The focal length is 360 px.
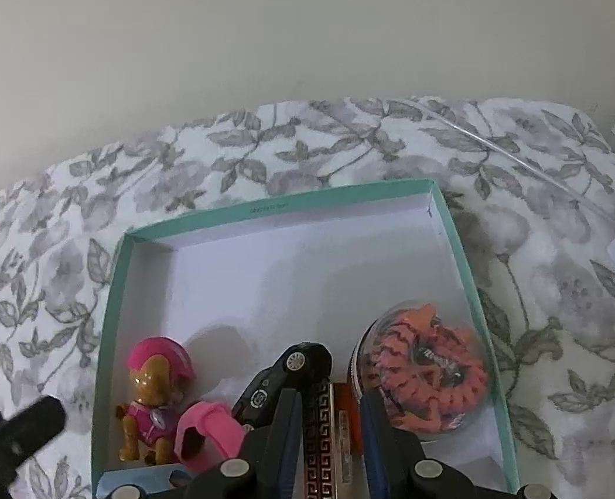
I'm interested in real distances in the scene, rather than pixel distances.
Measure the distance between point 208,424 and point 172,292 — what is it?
13.0 centimetres

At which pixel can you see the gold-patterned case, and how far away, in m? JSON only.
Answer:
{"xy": [326, 464], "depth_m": 0.147}

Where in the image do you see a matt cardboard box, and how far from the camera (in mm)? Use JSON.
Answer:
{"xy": [284, 206], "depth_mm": 251}

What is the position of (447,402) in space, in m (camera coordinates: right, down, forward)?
(0.063, 0.068, 0.143)

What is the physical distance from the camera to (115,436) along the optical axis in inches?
7.14

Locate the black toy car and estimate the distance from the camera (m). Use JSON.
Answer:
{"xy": [284, 378], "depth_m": 0.169}

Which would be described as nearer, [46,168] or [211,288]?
[211,288]

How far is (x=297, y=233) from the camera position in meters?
0.258

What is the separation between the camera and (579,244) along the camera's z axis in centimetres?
22.1

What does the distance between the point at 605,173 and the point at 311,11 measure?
0.329m

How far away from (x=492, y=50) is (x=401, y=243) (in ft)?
0.862

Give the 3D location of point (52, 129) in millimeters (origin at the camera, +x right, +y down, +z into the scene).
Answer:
(-359, -186, 398)

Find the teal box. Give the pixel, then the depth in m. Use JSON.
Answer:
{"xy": [463, 272], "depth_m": 0.198}

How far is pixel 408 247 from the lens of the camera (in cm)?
23.7

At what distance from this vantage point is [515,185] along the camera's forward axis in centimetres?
26.1

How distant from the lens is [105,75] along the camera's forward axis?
350 millimetres

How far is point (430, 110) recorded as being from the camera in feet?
1.083

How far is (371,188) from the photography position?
0.242m

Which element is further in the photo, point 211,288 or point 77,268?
point 77,268

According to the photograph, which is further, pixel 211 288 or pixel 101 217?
pixel 101 217

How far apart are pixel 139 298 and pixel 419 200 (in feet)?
0.711
